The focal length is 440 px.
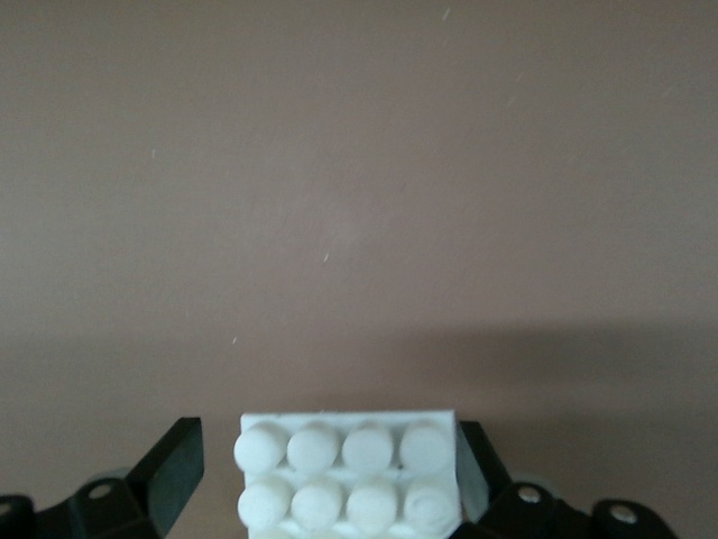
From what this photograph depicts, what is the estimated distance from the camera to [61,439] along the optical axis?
290 mm

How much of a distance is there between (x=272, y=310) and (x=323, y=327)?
0.111 ft

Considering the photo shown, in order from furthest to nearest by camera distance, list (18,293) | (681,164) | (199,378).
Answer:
(18,293), (199,378), (681,164)

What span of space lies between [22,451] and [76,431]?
0.145ft

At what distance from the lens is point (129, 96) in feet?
0.94

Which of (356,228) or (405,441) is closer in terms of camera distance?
(405,441)

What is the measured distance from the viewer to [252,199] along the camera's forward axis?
0.27 metres

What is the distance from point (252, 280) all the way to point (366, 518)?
0.15 meters

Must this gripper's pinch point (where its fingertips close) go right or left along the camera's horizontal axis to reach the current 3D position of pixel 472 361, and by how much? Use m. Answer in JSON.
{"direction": "right", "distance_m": 0.074}

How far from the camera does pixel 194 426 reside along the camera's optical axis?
0.14 meters

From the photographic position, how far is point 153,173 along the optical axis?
28.2 centimetres

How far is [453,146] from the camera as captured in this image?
0.823ft

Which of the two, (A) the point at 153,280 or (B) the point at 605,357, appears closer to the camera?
(B) the point at 605,357

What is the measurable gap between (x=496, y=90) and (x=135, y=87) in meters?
0.23

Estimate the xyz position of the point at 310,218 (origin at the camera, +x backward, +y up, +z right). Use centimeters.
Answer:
(-26.4, 3.2, -3.1)

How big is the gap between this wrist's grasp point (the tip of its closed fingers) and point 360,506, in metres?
0.06

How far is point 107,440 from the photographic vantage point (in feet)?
0.93

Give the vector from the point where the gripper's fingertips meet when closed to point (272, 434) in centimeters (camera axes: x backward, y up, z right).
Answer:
(-6.3, -2.5, -3.6)

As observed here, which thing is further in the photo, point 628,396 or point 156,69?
point 156,69

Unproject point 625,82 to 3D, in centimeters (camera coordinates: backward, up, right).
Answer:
(-23.6, 10.4, 14.5)

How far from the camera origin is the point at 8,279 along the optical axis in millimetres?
299

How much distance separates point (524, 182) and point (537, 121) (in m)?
0.04

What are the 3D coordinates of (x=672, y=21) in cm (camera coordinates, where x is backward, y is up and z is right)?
(-23.3, 13.5, 16.8)

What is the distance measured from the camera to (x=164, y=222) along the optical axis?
0.919ft

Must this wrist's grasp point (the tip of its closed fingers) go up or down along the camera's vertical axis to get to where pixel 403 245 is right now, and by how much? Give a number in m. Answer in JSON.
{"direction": "up", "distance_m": 0.075}

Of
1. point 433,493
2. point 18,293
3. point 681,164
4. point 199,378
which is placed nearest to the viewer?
point 433,493

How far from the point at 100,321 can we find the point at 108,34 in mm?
193
